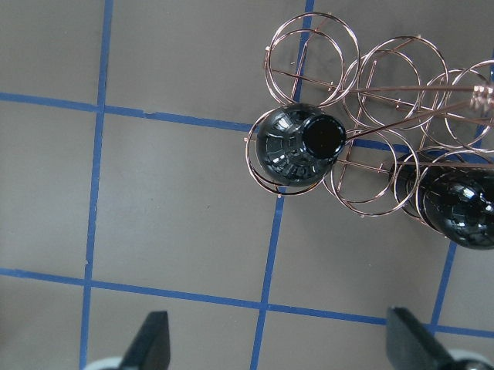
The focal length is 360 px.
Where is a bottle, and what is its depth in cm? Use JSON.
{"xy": [301, 139], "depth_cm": 20.6}
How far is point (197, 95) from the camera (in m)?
0.450
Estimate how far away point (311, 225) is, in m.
0.475
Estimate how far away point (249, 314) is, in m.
0.496
